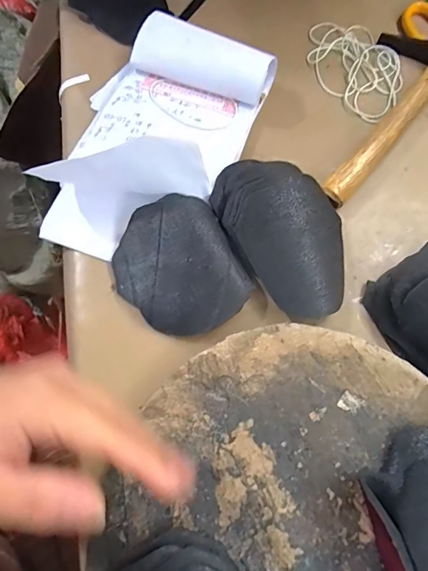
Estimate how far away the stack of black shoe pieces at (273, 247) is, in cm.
31.0
